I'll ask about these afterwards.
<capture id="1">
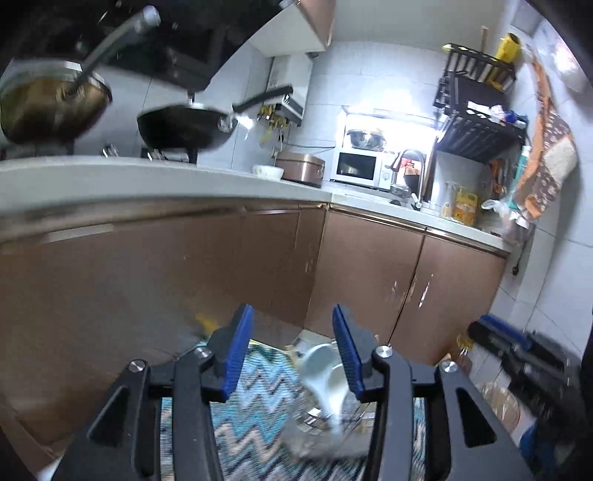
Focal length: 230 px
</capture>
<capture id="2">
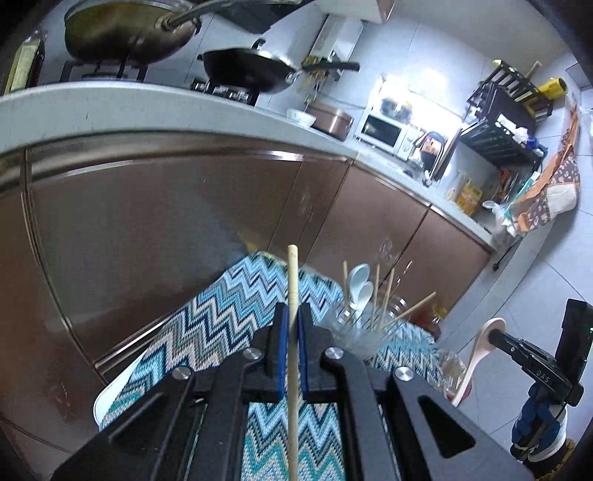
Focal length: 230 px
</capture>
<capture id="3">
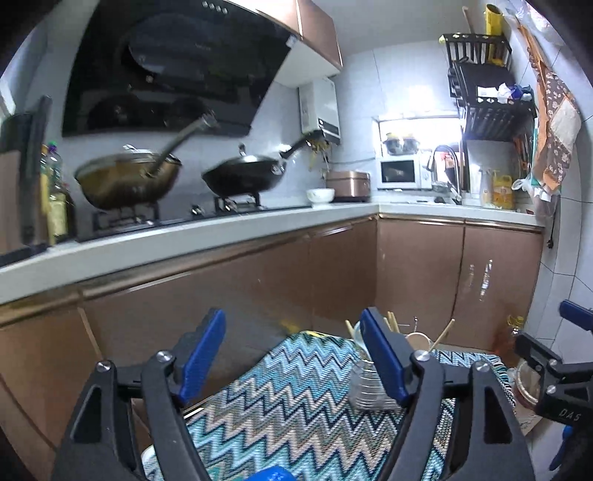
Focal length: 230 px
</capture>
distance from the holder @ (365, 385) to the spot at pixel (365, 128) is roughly 1.746 meters
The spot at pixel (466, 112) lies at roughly 0.726 meters from the camera.
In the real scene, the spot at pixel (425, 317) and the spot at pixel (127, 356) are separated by 1.245 meters, point to point.
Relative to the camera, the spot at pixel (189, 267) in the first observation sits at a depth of 0.363 meters.
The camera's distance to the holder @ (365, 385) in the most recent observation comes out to 0.321 meters.
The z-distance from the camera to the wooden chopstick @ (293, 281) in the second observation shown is 0.128 meters.
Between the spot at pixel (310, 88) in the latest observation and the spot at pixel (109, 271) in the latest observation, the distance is 1.598 meters.
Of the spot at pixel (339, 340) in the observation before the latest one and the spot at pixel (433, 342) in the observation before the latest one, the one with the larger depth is the spot at pixel (433, 342) in the observation before the latest one.
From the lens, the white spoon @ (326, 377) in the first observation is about 0.228 meters away.
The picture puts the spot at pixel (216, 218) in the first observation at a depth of 0.396 meters.
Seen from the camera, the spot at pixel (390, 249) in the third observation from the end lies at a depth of 0.929 meters.
